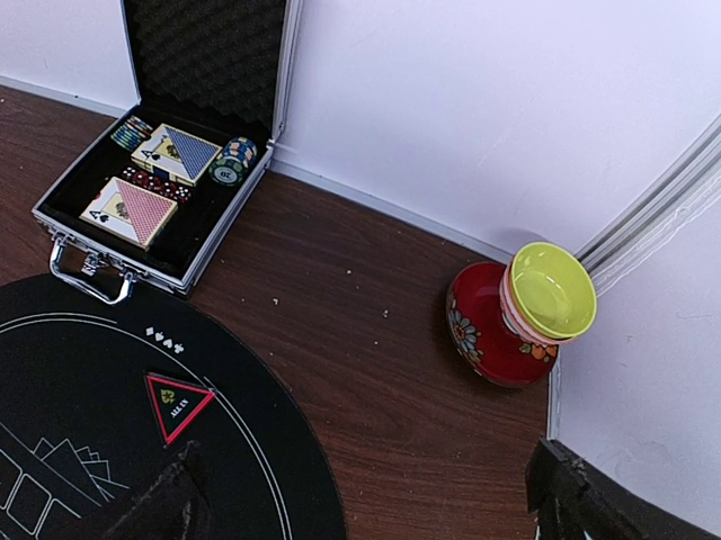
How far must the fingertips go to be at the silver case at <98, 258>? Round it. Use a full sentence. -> From the end effector fingertips to the silver case at <98, 258> it is 34 cm.
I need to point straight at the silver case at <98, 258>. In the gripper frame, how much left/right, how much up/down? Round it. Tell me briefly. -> Go 26 cm left and 3 cm down.
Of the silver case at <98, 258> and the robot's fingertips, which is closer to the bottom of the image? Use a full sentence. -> The robot's fingertips are nearer the bottom of the image than the silver case at <98, 258>.
